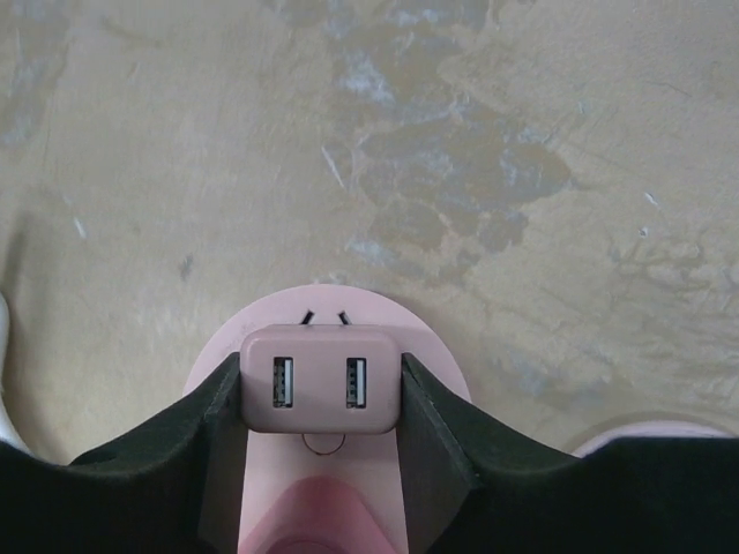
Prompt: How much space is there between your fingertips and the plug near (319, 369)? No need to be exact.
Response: 1 in

